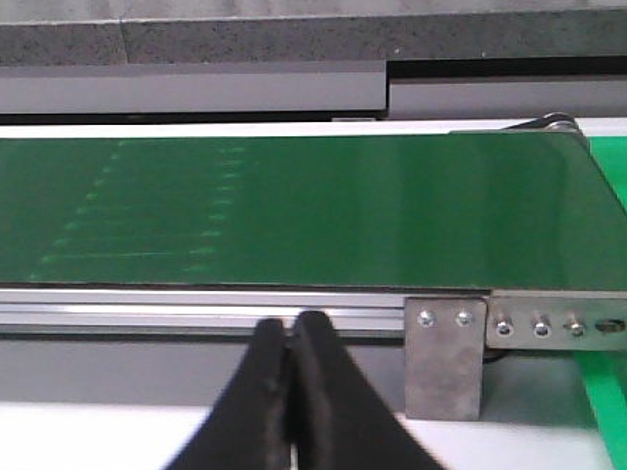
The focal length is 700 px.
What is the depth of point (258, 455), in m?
0.074
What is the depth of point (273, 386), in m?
0.088
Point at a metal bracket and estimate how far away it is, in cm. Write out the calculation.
Location: (443, 328)
Edges: (406, 359), (483, 359)
Apparent size = 483 − 406 = 77 px
Real size ≈ 3.3 cm
Depth = focal length × real size ÷ apparent size = 700 × 3.3 ÷ 77 = 30.0 cm
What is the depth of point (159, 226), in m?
0.351
